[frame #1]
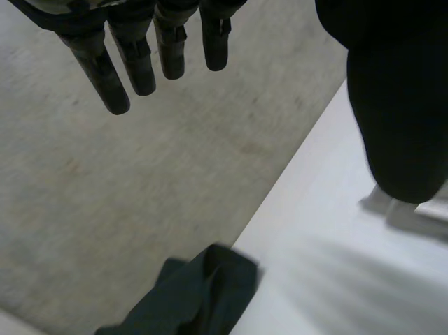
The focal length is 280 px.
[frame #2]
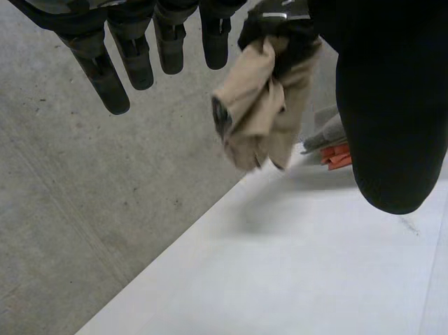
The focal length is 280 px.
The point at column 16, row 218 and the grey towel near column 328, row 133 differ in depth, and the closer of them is the point at column 16, row 218.
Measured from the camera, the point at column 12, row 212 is 500 mm away.
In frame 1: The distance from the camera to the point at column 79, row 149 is 607 mm.
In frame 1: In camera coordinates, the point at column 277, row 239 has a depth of 497 mm.
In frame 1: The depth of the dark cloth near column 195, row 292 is 428 mm.
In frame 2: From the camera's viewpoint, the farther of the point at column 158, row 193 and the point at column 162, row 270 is the point at column 158, row 193.
